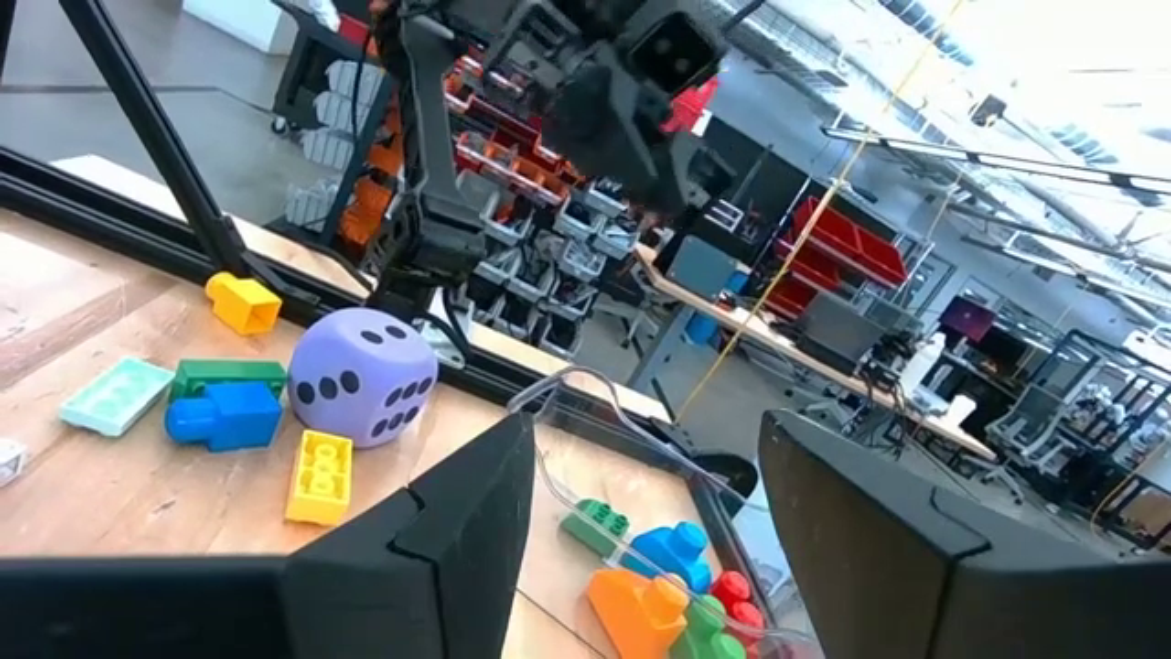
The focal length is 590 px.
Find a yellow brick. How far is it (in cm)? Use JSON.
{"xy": [319, 491], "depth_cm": 35.7}
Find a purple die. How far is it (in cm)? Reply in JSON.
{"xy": [363, 367], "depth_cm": 41.2}
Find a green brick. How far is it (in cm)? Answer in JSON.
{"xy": [202, 372], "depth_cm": 38.0}
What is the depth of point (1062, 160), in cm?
442.0
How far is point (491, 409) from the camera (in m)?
0.60
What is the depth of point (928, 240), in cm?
514.5
